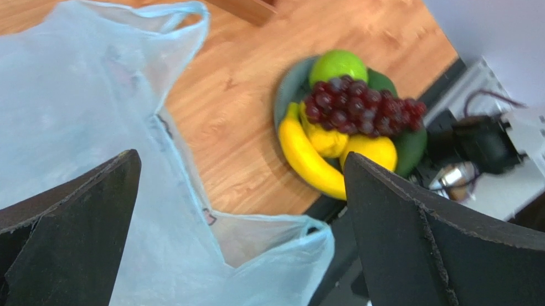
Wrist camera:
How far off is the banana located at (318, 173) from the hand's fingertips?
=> Approx. 12.9in.
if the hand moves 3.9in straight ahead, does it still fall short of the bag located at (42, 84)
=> Yes.
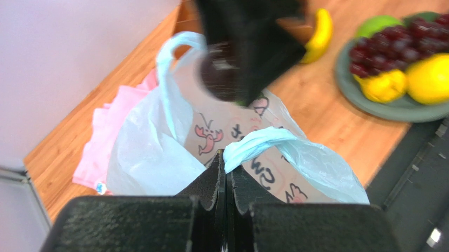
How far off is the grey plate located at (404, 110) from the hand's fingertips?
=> Approx. 15.3in.
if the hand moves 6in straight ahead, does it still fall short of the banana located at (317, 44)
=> Yes.
